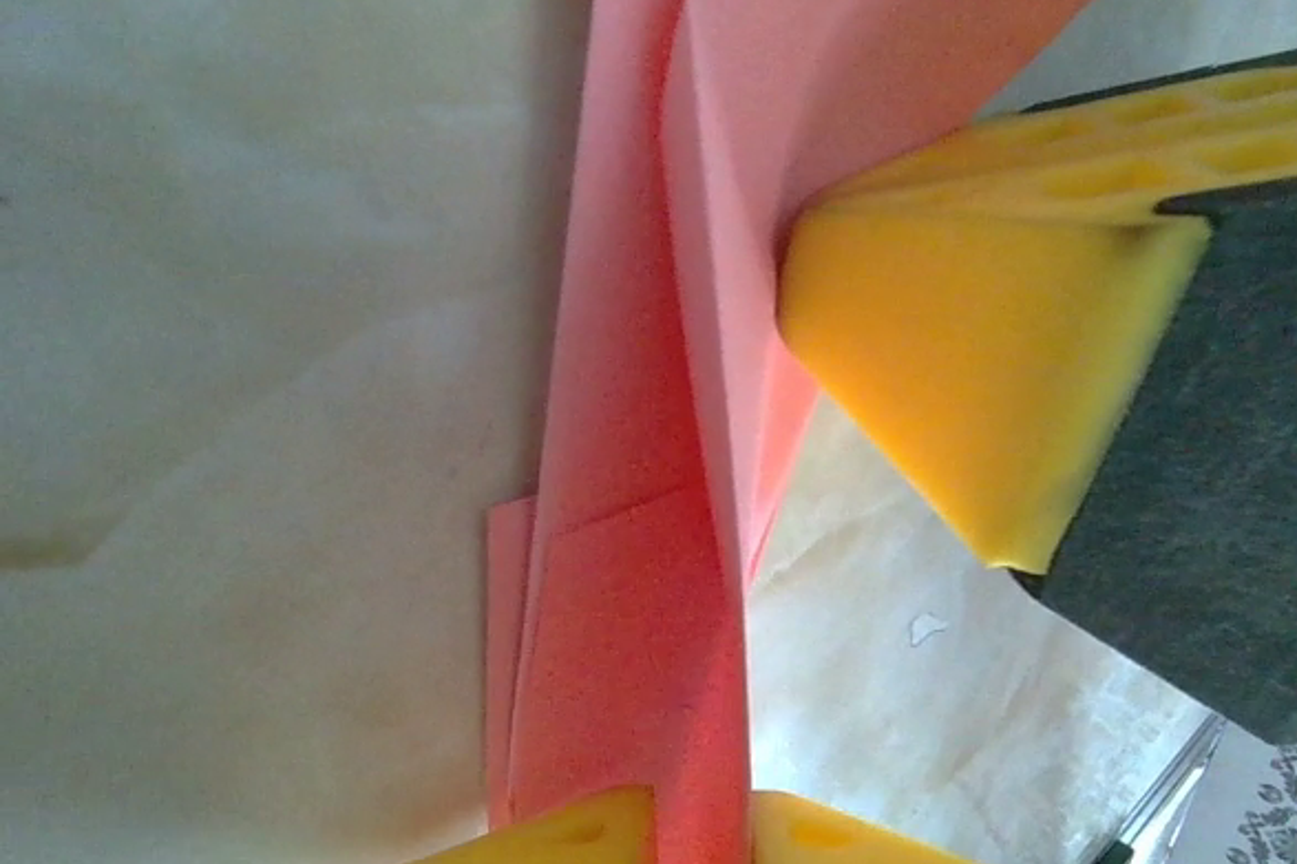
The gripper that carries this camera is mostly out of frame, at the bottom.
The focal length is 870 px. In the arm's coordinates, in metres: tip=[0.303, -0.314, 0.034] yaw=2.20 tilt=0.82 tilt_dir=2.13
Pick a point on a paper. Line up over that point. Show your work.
Paper: pixel (739, 91)
Spot straight below the gripper: (691, 824)
Offset right in the image ≈ 0.020 m
Offset up in the image ≈ 0.070 m
Image right, in the arm's axes = (cos(yaw), sin(yaw)) = (cos(2.20), sin(2.20)) = (-0.589, 0.808)
Image up, in the arm's axes = (-sin(yaw), cos(yaw)) = (-0.808, -0.589)
Move = offset right · image right + offset up · image up = 0.020 · (-0.589, 0.808) + 0.070 · (-0.808, -0.589) = (-0.068, -0.025) m
Target = tip + move = (0.303, -0.314) + (-0.068, -0.025) = (0.235, -0.339) m
Length of the move = √((-0.068)² + (-0.025)²) = 0.072 m
Already lined up (within 0.02 m)? 0.072 ≥ 0.02, so no
